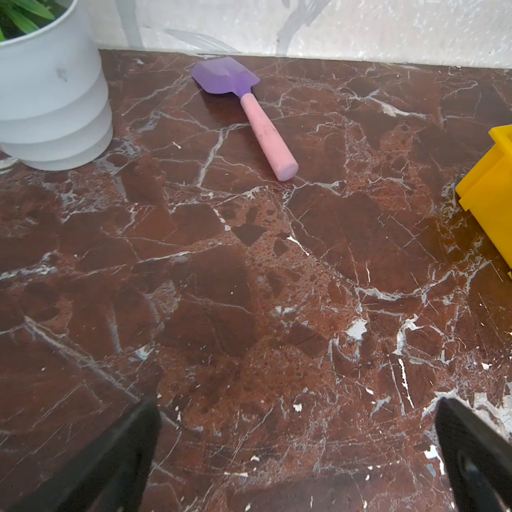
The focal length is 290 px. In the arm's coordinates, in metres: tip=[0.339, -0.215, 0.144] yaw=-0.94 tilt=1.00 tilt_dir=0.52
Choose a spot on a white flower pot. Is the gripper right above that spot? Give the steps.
White flower pot: at (24, 89)
Spot straight below the gripper: (266, 425)
Error right in the image ≈ -0.186 m
Error up in the image ≈ 0.188 m
Image right, in the arm's axes = (cos(yaw), sin(yaw)) = (cos(-0.94), sin(-0.94)) = (0.590, -0.808)
Image up, in the arm's axes = (-sin(yaw), cos(yaw)) = (0.808, 0.590)
Move = error right × image right + error up × image up = -0.186 × (0.590, -0.808) + 0.188 × (0.808, 0.590) = (0.042, 0.261) m
Goal = tip + move = (0.339, -0.215) + (0.042, 0.261) = (0.381, 0.046) m
Distance to move = √(0.042² + 0.261²) = 0.264 m
Lined up (within 0.02 m)? 0.264 ≥ 0.02, so no
